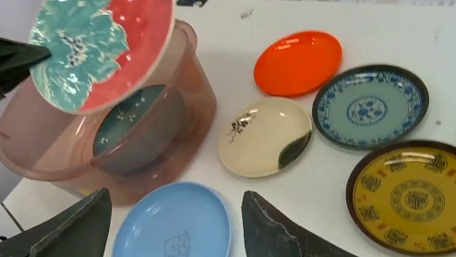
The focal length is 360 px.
Operator: Can the hand, opened 30 cm, get around the small cream plate located at x=268, y=135? Write 1 for yes and 0 for no.
Robot: 1
Operator: Is the width of the glossy orange plate located at x=300, y=61 above 20 cm? Write 1 for yes and 0 for no.
Robot: 0
Operator: Which is farther away in this picture, the glossy orange plate located at x=300, y=61 or the translucent pinkish-brown plastic bin?
Robot: translucent pinkish-brown plastic bin
Operator: Estimate, in the real 3D scene, the distance from the glossy orange plate located at x=300, y=61 to the yellow plate located at x=415, y=192. Use centimetres. No need to be exact. Number only.
Robot: 30
